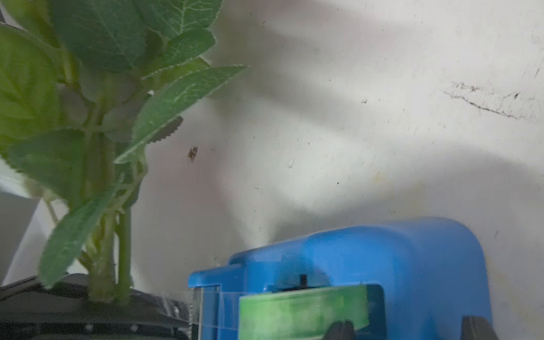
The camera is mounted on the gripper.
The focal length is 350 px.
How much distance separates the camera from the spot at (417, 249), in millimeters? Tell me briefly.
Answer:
From where the picture was taken, the spot at (417, 249) is about 92 millimeters away.
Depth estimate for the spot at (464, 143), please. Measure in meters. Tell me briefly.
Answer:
Measured from the camera, the spot at (464, 143) is 0.122 meters away.
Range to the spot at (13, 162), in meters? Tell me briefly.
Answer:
Measured from the camera, the spot at (13, 162) is 0.158 meters away.
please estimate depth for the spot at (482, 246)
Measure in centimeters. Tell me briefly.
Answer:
In camera coordinates, the spot at (482, 246) has a depth of 11.4 centimeters.
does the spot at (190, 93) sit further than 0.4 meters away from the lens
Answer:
no
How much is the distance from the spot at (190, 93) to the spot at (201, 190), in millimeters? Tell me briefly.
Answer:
Between the spot at (190, 93) and the spot at (201, 190), the distance is 90 millimeters.
